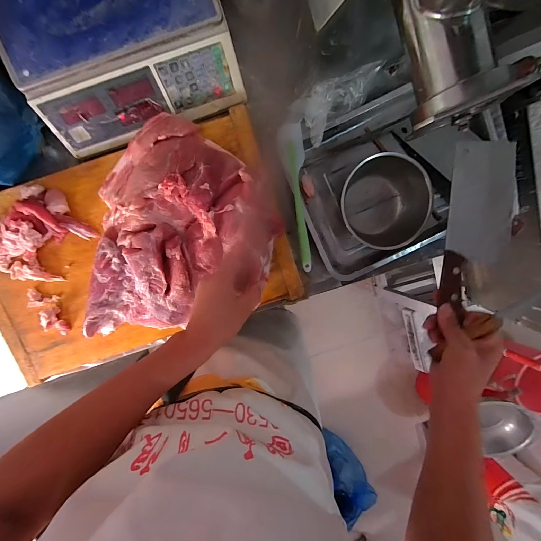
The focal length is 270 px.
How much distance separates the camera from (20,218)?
0.454 metres

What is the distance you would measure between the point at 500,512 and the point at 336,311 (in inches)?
50.56

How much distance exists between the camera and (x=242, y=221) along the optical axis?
1.461 feet

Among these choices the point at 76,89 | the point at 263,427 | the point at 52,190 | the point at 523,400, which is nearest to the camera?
the point at 263,427

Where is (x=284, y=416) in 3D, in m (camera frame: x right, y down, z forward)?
(0.020, 0.211, 0.393)

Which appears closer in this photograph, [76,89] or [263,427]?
[263,427]

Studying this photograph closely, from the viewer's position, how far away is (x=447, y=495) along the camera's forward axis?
35.7cm

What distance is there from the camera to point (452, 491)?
14.01 inches

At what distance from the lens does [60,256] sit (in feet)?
1.682

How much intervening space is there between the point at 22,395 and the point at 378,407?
185.5 centimetres

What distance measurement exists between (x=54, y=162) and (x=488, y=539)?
88.3cm

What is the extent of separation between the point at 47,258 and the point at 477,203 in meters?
0.758

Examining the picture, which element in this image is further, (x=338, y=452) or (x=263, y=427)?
(x=338, y=452)

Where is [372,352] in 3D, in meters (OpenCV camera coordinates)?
(0.588, 0.470, 1.557)

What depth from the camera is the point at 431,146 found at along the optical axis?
56.9cm

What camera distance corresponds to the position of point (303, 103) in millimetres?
460

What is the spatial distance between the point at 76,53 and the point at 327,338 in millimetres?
1566

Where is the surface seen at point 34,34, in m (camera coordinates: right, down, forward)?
(-0.339, -0.339, 0.389)

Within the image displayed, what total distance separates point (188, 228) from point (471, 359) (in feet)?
1.554

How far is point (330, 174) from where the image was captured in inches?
21.57

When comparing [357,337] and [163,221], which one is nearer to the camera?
[163,221]

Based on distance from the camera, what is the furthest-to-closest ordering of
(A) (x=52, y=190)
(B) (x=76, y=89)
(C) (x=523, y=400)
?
(C) (x=523, y=400), (A) (x=52, y=190), (B) (x=76, y=89)

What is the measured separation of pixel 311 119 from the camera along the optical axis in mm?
456
